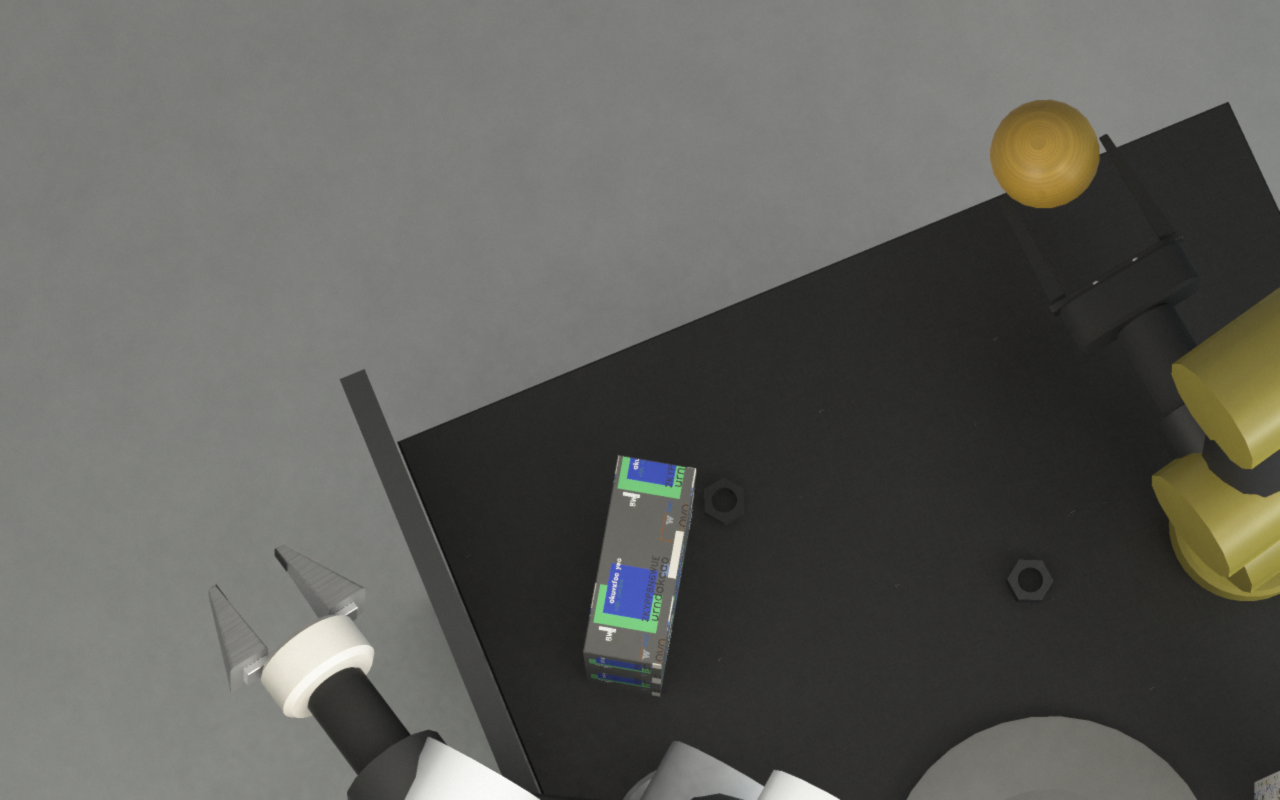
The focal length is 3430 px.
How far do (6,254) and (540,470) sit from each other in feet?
3.73

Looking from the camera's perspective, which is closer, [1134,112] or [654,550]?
[654,550]

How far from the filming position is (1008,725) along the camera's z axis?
2719 millimetres

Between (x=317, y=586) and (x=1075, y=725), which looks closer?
(x=317, y=586)

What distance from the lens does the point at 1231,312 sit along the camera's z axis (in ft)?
9.19

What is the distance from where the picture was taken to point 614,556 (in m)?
2.54

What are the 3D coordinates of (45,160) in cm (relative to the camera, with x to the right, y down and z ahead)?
(-64.7, -26.1, 373.5)

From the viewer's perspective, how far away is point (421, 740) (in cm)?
241.5

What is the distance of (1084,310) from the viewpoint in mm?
2557

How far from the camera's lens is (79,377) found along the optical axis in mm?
3689

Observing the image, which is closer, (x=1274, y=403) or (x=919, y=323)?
(x=1274, y=403)

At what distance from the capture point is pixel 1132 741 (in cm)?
271.7

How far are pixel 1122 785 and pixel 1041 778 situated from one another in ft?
0.21

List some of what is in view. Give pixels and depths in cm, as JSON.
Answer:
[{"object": "nut", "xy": [1039, 571], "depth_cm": 274.5}]

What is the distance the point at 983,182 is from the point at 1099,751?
3.719 feet

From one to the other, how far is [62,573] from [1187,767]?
1398 mm

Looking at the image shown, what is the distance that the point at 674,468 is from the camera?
2557 millimetres

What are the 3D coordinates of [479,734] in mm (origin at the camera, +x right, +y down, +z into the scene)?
(-169, 352, 3616)
